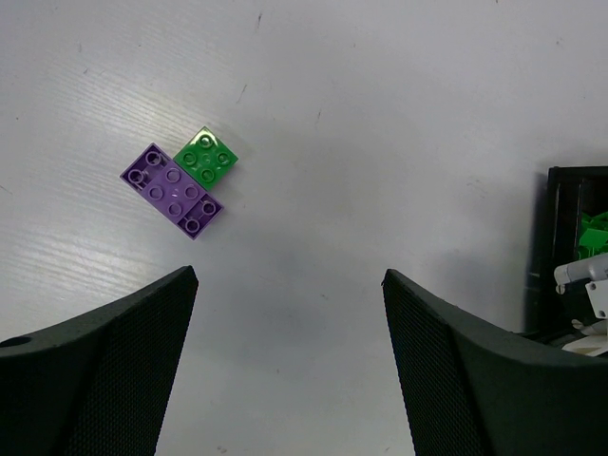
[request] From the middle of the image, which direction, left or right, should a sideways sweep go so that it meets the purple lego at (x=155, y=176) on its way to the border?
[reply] left
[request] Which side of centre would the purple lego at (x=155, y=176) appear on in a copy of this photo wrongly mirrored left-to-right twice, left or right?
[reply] left
